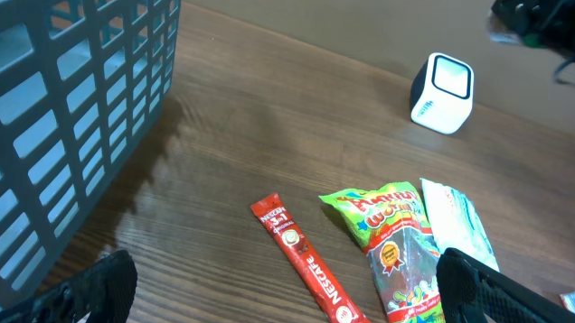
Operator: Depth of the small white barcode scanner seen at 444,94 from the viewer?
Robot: It's 48.6 cm away.
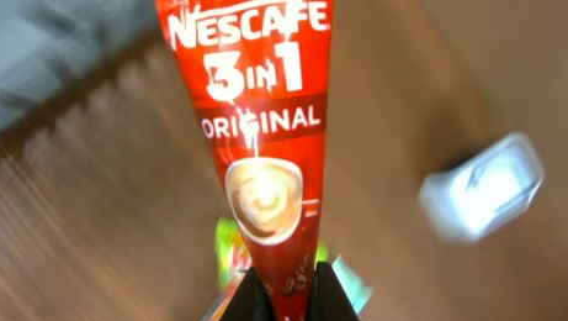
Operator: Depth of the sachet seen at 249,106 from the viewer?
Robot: It's 6.7 cm away.
